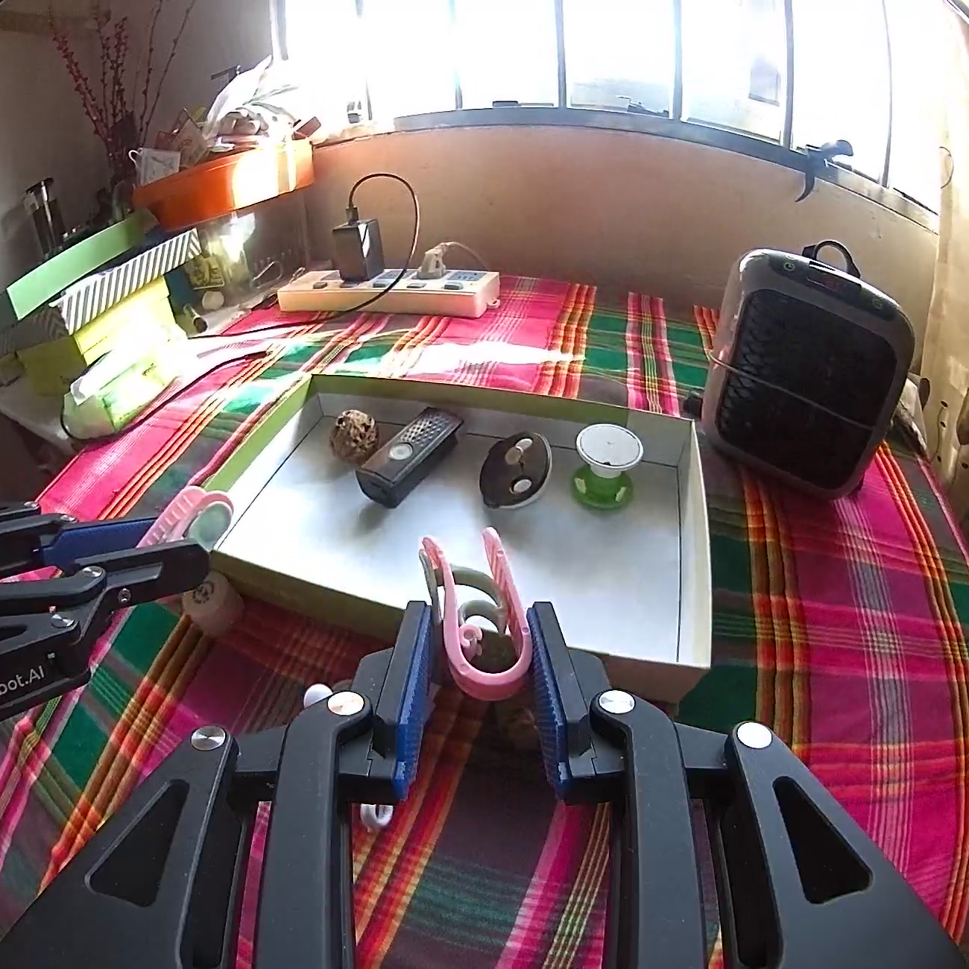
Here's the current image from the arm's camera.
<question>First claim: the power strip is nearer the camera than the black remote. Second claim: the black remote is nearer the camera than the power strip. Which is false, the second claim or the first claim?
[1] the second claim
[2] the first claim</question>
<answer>2</answer>
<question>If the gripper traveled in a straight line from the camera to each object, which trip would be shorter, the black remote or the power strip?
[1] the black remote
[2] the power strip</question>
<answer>1</answer>
